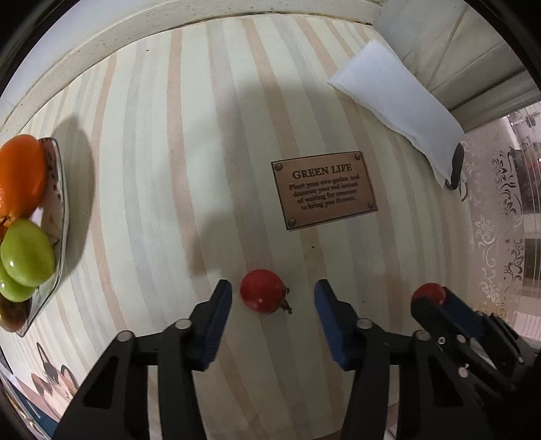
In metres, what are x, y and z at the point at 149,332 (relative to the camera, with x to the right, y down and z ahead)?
(-0.094, 0.079, 0.125)

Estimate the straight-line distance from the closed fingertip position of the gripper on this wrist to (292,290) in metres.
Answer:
0.017

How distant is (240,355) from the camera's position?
132 mm

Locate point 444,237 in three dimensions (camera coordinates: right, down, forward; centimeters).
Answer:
(17.4, 0.8, 15.6)

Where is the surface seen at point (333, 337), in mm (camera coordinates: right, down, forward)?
(26, 46, 77)

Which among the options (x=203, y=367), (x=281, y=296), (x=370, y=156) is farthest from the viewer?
(x=370, y=156)

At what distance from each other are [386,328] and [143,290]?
19.9 centimetres

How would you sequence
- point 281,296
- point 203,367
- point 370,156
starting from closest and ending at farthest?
1. point 203,367
2. point 281,296
3. point 370,156

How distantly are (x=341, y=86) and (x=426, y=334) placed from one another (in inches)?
7.30

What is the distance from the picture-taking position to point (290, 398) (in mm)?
135

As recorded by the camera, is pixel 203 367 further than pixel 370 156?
No

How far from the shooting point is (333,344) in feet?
0.249

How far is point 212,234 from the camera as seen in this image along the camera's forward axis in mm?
133

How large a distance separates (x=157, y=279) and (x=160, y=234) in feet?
0.103

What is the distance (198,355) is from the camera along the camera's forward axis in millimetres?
64

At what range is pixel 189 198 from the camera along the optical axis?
0.132 metres

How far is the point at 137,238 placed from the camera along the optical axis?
127mm

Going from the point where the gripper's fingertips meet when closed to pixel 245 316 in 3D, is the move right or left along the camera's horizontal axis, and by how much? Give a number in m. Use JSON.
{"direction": "left", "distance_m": 0.018}

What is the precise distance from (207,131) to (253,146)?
0.119 feet

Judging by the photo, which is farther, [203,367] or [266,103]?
[266,103]

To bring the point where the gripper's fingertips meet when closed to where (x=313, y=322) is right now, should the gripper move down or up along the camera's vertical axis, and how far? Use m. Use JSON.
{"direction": "down", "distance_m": 0.033}

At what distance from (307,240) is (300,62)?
0.161 metres

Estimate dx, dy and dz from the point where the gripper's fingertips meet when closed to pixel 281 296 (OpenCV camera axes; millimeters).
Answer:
(6, 5, -10)

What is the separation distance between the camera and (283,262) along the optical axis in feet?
0.451

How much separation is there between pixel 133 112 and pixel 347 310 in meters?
0.209

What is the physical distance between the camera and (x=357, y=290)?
143 mm
